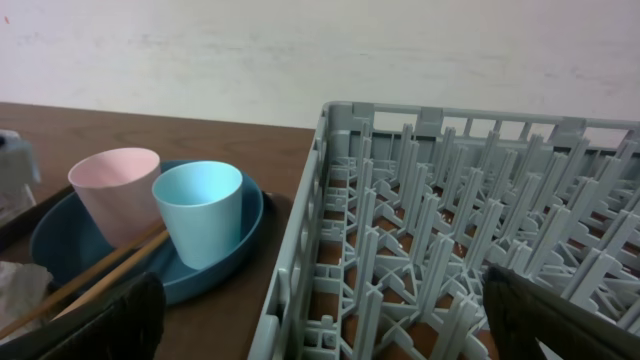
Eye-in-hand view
[INFO] distance the surface at (x=81, y=144) to the surface at (x=591, y=236): 72 centimetres
[INFO] the surface at (x=234, y=142) behind the surface at (x=469, y=116) (depth): 14 centimetres
[INFO] how much farther the surface at (x=322, y=244) is than the surface at (x=19, y=182): 16 centimetres
[INFO] camera-nearest of the surface at (x=591, y=236) and the surface at (x=81, y=144): the surface at (x=591, y=236)
[INFO] depth of the surface at (x=254, y=124): 63 centimetres
